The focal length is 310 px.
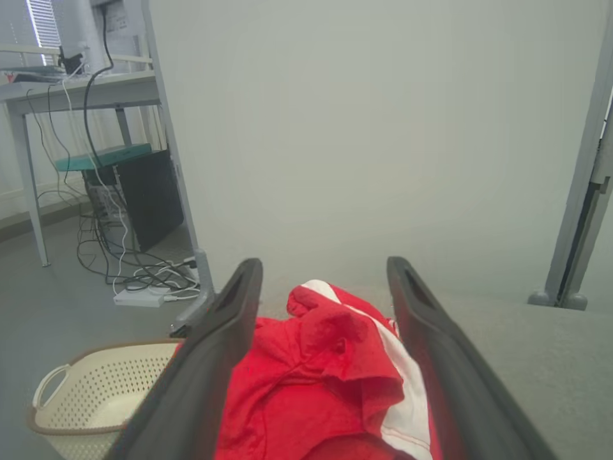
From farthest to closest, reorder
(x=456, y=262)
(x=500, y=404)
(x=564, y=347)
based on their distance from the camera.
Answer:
(x=456, y=262)
(x=564, y=347)
(x=500, y=404)

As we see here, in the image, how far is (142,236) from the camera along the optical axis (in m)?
1.764

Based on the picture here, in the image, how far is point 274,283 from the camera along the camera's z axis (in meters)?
0.964

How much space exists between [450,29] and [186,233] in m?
1.777

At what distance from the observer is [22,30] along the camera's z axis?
2.172 metres

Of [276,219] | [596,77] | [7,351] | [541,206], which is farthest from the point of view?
[7,351]

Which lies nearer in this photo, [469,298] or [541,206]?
[469,298]

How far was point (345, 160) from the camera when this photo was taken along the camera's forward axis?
0.751 meters

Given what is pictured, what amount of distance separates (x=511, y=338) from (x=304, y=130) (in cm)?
60.9

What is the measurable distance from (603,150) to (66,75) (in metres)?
1.553

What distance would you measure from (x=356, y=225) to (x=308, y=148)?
0.227 m

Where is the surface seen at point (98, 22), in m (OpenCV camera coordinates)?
(-0.703, -0.704, 1.104)

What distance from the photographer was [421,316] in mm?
76

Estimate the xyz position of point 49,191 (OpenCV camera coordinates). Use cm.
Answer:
(-186.2, -27.5, 236.3)

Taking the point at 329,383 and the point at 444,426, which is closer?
the point at 444,426

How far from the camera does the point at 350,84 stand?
686 millimetres

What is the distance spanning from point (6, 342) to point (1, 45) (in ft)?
6.698

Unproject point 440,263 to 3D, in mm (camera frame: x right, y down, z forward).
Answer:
(330, 83, 744)

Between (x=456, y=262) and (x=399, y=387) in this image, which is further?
(x=456, y=262)

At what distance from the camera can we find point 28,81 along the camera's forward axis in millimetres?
1180

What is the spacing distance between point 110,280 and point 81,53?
0.922 metres

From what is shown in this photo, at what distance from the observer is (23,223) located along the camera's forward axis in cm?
222.5

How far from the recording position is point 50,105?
1.180 meters
